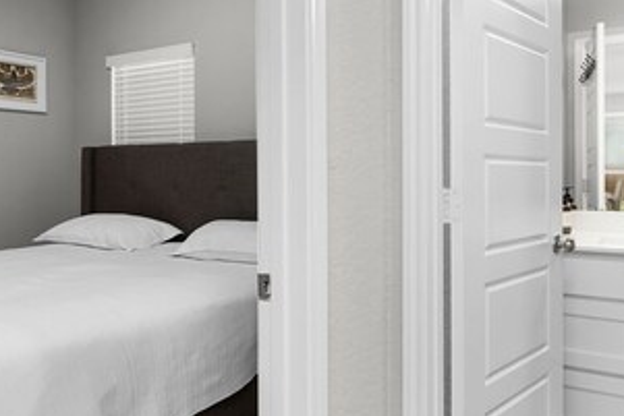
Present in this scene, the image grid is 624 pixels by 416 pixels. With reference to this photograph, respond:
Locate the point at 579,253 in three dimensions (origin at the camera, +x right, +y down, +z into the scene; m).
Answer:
(1.05, 0.18, 2.46)

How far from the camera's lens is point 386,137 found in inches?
61.7

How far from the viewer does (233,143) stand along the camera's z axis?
3913 millimetres

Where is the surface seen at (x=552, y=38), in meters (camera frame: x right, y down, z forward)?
(0.83, -0.59, 2.14)

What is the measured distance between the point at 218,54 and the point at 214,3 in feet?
1.16

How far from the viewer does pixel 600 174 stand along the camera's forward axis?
286cm

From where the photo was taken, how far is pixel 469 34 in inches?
65.1

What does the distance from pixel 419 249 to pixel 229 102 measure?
2787 mm

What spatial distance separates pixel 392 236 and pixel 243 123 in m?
2.63

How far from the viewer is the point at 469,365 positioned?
167cm

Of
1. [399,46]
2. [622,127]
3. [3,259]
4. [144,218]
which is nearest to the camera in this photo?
[399,46]

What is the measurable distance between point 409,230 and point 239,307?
4.27 feet

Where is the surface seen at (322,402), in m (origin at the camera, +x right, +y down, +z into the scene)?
(0.02, 0.41, 1.32)

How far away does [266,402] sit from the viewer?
1.33 metres

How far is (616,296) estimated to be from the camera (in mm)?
2400

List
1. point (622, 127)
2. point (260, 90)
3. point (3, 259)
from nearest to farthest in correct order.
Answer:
point (260, 90)
point (622, 127)
point (3, 259)

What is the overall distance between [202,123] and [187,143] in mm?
178

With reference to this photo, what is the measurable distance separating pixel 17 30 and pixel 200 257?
7.73ft

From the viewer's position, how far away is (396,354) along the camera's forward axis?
5.30ft

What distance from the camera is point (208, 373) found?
2.49m

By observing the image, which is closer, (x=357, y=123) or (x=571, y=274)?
(x=357, y=123)

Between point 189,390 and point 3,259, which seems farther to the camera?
point 3,259
